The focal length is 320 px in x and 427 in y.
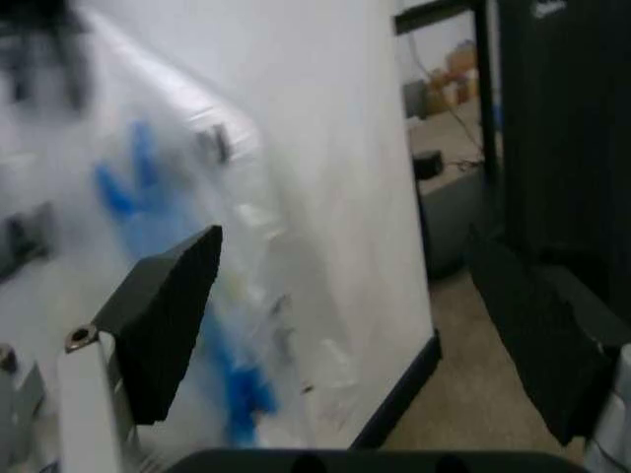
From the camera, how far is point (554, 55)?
506 mm

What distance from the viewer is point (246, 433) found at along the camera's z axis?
0.34 meters

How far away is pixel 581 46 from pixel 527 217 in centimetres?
22.5

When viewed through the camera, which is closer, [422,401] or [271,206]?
[271,206]

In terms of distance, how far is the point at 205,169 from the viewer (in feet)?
1.02

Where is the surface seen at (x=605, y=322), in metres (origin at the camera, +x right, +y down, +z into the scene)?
(0.070, 0.015, 0.077)

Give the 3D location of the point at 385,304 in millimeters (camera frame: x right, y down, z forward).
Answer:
(128, 92, 582)

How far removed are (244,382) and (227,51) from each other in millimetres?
277

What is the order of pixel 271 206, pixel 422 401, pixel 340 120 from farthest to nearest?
pixel 422 401 → pixel 340 120 → pixel 271 206

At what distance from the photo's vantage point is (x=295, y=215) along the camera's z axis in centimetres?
43.6

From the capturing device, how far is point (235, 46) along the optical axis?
370mm

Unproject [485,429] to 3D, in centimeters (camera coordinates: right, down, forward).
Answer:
(28.8, 24.4, 53.9)

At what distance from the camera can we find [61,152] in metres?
0.25

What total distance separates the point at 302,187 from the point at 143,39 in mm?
222

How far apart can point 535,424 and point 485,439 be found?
82mm

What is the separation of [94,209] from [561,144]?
0.66 m

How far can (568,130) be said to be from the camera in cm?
52.1

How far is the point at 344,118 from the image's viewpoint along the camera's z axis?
49.3 cm

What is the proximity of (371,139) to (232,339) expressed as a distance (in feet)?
1.12

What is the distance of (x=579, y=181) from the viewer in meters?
0.53

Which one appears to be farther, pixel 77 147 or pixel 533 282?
pixel 77 147

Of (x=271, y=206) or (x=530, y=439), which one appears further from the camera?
(x=530, y=439)

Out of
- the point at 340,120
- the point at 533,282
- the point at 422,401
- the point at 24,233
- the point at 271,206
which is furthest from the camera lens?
the point at 422,401
